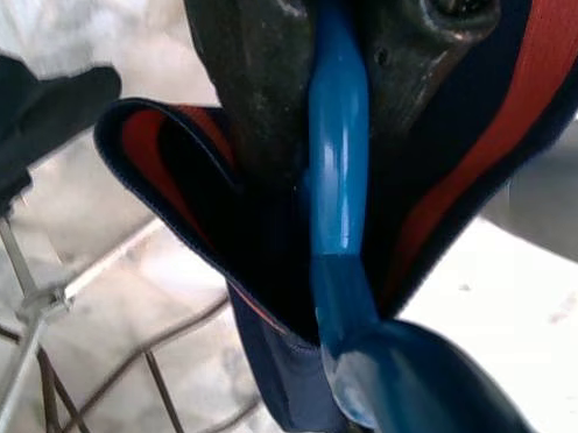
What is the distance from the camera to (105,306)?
1074mm

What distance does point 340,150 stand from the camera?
65mm

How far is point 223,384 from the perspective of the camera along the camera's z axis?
122.8cm

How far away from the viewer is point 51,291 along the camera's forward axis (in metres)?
0.735

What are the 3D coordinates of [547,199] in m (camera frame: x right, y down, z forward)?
(0.155, -0.010, 0.279)

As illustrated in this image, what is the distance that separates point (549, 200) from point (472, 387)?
26.0 cm

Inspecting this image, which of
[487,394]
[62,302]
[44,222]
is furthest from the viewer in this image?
[44,222]

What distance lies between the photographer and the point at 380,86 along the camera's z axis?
0.063m

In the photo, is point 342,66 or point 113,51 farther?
point 113,51

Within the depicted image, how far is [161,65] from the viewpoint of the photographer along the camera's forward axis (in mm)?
812

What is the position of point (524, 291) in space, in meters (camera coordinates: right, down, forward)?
(0.569, 0.182, 1.128)

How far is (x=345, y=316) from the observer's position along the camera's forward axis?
2.86 inches

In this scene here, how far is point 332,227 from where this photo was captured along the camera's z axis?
7.0 centimetres

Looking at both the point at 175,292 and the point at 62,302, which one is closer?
the point at 62,302

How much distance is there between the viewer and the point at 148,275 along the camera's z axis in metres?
1.030

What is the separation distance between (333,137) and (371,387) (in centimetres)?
3.5

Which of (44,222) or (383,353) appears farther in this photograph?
(44,222)

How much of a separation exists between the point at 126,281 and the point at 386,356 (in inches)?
41.35

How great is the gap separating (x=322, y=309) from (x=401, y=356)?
0.016 m

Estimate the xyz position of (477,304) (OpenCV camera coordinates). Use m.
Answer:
(0.457, 0.214, 1.139)

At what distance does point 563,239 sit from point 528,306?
99.9 centimetres

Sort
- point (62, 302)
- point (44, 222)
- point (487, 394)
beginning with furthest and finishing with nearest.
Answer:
1. point (44, 222)
2. point (62, 302)
3. point (487, 394)

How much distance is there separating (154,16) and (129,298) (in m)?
0.612
